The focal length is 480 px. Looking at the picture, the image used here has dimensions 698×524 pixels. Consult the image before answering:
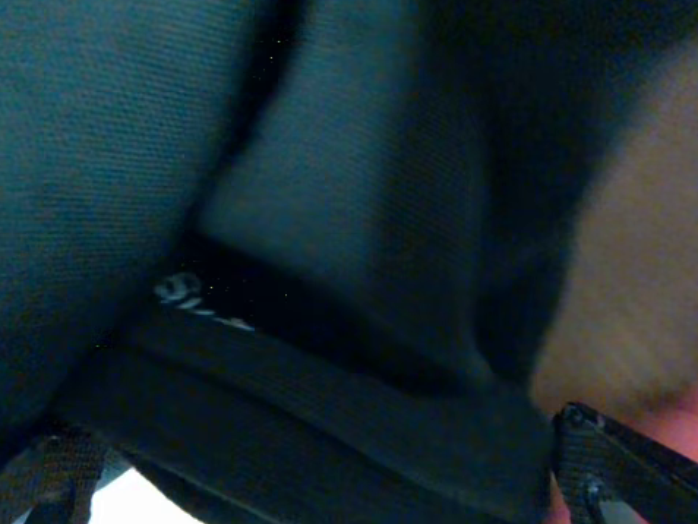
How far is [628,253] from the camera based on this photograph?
109 mm

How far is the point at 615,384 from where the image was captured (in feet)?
0.373

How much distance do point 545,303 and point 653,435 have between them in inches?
1.67

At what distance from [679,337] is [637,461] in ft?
0.175

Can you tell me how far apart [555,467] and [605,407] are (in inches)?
1.10

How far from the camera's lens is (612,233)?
10.8 centimetres

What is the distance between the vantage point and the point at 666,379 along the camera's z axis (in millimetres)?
114

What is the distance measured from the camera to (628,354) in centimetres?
11.3

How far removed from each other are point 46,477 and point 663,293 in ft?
0.426

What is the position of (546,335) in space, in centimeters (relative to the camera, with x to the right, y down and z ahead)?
(4.6, 1.7, 11.2)

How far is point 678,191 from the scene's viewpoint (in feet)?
0.349

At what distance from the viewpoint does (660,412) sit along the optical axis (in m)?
0.115

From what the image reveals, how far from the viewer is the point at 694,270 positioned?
0.110 m

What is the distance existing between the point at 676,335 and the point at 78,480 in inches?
5.16

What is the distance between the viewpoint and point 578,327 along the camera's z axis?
0.366ft

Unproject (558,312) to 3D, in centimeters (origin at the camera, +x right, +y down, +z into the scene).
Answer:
(4.8, 1.2, 11.1)

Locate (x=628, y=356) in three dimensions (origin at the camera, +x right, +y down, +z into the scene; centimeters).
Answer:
(6.5, 2.2, 11.3)

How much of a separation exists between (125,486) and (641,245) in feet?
0.442
